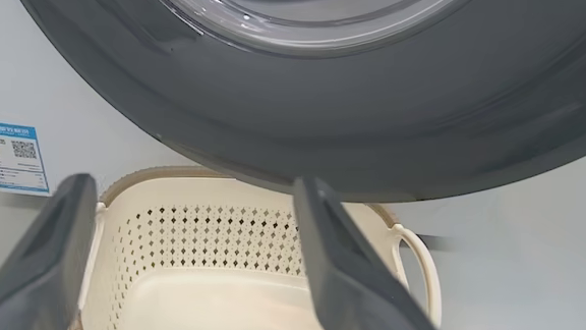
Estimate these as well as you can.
From where this photo was taken, how far away is the point at 251,251? Answer in a sentence.
=> That's 551 millimetres.
Would the point at 149,154 be farther from the viewpoint than the point at 162,107?
=> Yes.
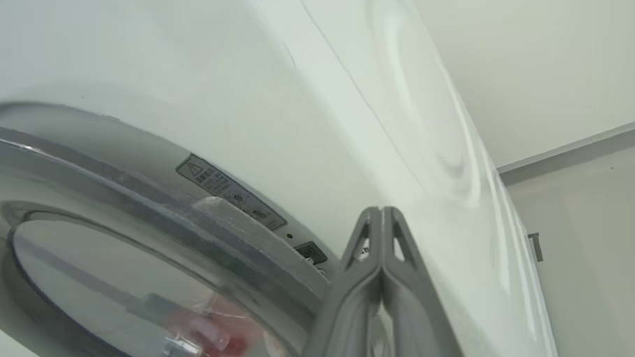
From where this photo was taken, how far away is the point at 205,94? Answer in a sentence.
=> That's 173 millimetres.
Would the point at 511,117 be farther from the viewpoint than the point at 217,67?
=> Yes.
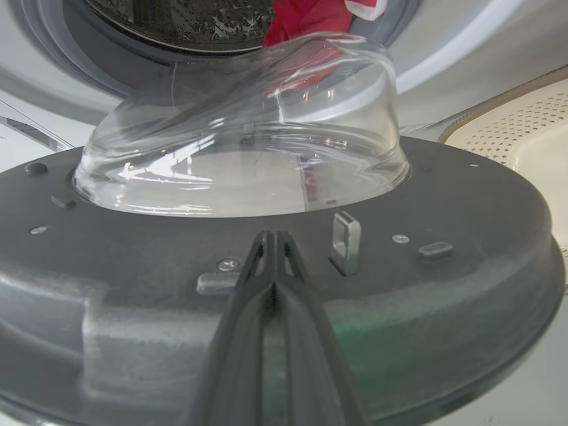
From where this photo was taken, how far away is the point at 86,113? Answer in a sentence.
=> That's 334 millimetres.
Would the point at 532,399 be farther from the viewpoint than the point at 42,31?
=> Yes.
